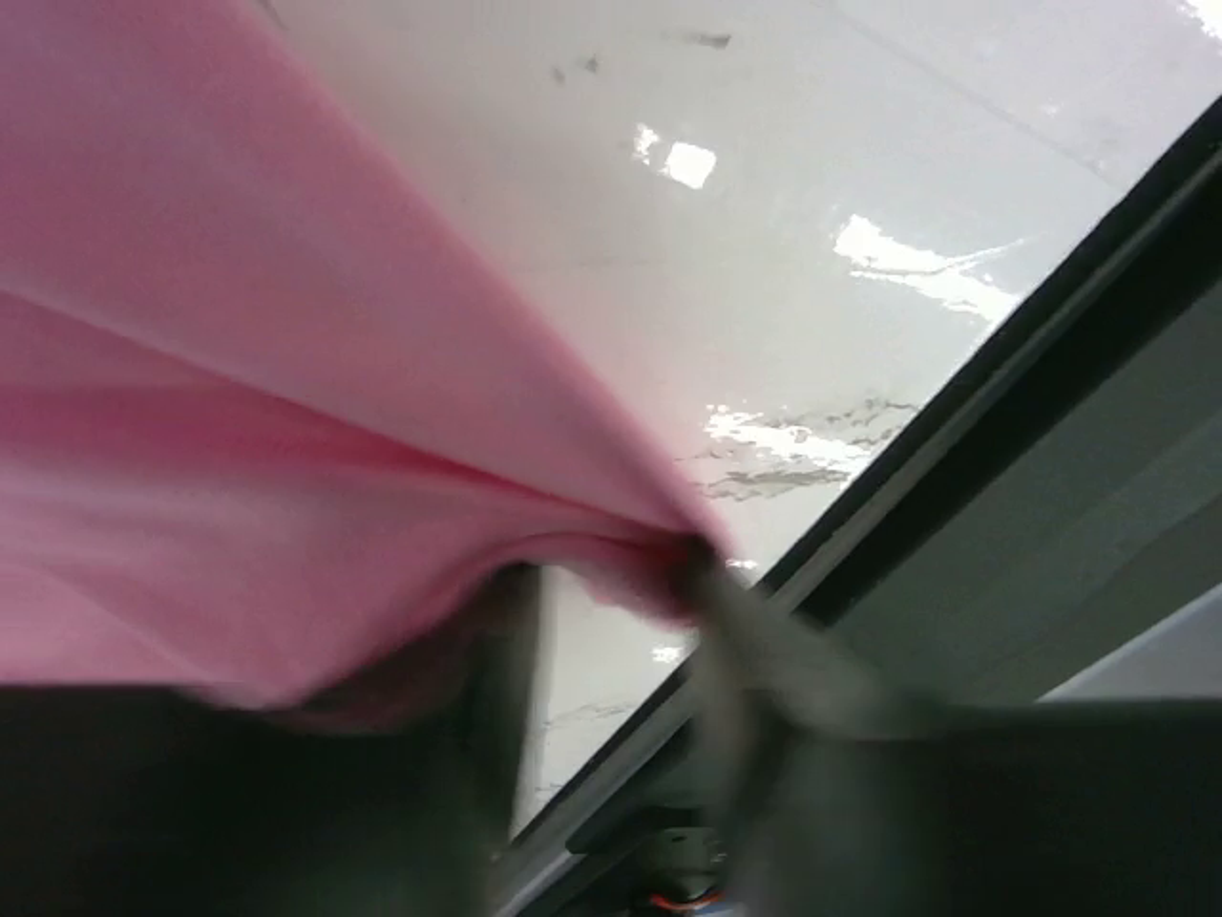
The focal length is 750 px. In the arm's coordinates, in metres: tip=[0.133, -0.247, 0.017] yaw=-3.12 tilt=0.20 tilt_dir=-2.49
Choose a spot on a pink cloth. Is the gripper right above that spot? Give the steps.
Pink cloth: at (287, 419)
Going straight down, the gripper lands at: (612, 547)
Offset right in the picture ≈ -0.052 m
Offset up in the picture ≈ 0.037 m
Picture right, in the arm's axes = (cos(yaw), sin(yaw)) = (cos(-3.12), sin(-3.12)) = (-1.000, -0.022)
Picture up, in the arm's axes = (-sin(yaw), cos(yaw)) = (0.022, -1.000)
Move = offset right × picture right + offset up × picture up = -0.052 × (-1.000, -0.022) + 0.037 × (0.022, -1.000) = (0.053, -0.036) m
Target = tip + move = (0.133, -0.247) + (0.053, -0.036) = (0.186, -0.283) m
Length of the move = √(0.053² + (-0.036)²) = 0.064 m
Lined up (within 0.02 m)? 0.064 ≥ 0.02, so no
